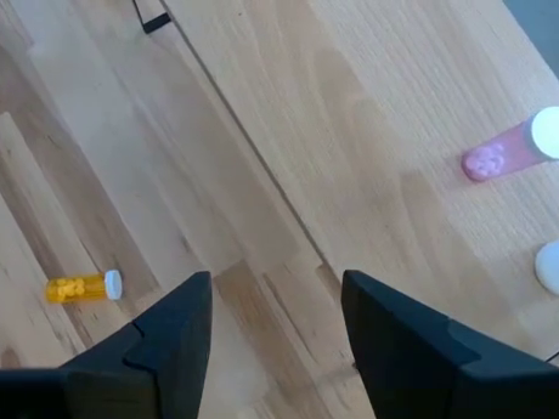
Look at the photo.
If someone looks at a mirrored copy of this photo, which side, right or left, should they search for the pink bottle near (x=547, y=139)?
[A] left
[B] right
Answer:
[A]
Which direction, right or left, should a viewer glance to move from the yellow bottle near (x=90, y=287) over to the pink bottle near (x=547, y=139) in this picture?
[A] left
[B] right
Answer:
[B]
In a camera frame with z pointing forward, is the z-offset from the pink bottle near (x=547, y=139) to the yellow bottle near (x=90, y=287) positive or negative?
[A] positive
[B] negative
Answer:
[A]
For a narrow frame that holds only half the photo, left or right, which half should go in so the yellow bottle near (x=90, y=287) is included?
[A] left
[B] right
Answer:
[A]
